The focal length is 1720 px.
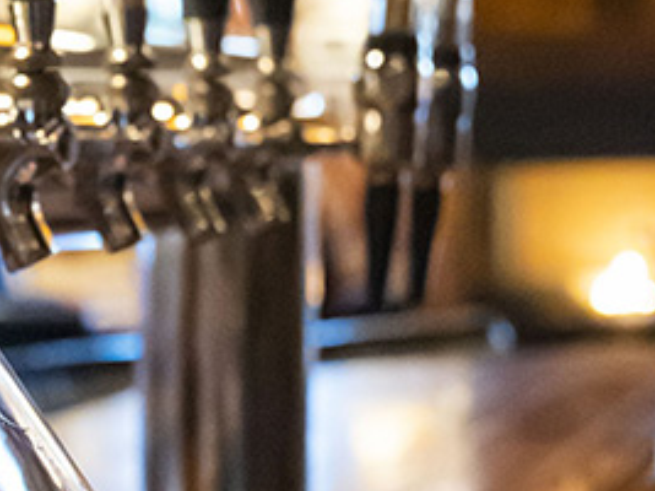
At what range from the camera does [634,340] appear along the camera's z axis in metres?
5.61

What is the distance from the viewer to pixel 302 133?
1.03m

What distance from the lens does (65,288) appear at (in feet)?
24.7

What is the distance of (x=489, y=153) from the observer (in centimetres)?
748

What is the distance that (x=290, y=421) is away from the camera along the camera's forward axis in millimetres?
1230

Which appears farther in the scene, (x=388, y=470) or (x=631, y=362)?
(x=631, y=362)

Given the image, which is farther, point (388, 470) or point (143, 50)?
point (388, 470)

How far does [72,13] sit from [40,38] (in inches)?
192

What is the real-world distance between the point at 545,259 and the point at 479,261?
0.95ft

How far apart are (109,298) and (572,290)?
6.69 ft

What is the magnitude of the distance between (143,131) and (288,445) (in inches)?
17.2

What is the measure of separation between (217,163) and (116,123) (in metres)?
0.12

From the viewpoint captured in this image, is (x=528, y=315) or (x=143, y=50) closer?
(x=143, y=50)

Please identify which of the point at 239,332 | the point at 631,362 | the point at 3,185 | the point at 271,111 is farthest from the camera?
the point at 631,362

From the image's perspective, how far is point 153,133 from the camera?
0.85m

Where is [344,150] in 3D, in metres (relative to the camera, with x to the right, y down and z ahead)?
(0.01, -0.06, 1.07)

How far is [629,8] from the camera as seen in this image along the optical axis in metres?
6.98

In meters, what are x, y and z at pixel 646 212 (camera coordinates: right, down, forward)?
(1.35, -0.14, 7.68)

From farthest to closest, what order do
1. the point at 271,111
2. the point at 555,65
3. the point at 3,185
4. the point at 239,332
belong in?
1. the point at 555,65
2. the point at 239,332
3. the point at 271,111
4. the point at 3,185

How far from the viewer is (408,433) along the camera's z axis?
10.1 ft

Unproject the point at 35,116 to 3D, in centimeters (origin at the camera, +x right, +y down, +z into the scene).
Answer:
(-13, -6, 75)

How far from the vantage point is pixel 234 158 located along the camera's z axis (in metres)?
0.96

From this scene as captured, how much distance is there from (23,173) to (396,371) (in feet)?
11.4
